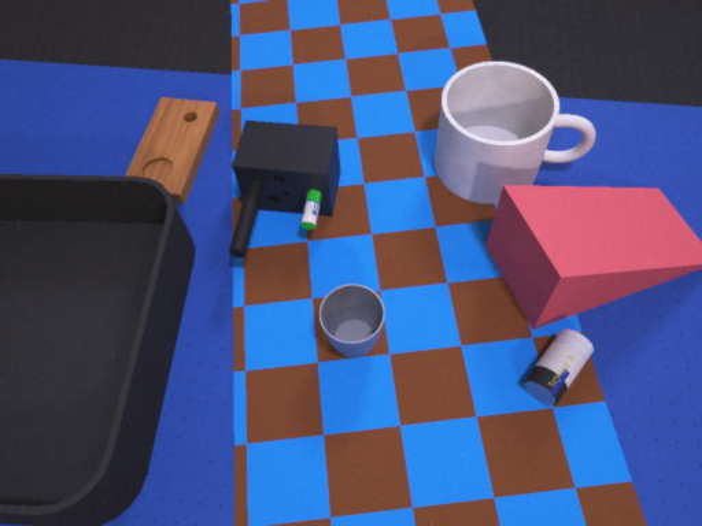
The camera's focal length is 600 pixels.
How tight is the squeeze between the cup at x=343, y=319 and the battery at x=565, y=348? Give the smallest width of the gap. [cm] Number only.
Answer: 11
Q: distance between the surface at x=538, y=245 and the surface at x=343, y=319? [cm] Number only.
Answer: 15
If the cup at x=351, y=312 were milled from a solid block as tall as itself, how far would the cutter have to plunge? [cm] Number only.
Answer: 4
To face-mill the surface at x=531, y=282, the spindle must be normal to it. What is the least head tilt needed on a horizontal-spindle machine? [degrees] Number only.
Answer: 0
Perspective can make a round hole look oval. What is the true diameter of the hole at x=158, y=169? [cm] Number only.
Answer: 3
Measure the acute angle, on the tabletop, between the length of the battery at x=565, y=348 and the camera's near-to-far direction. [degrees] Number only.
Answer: 44
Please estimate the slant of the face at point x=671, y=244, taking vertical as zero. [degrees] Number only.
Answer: 64
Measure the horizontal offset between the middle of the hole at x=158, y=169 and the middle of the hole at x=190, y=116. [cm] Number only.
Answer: 7
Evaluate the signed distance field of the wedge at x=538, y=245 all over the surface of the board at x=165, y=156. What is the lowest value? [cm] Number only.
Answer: 26
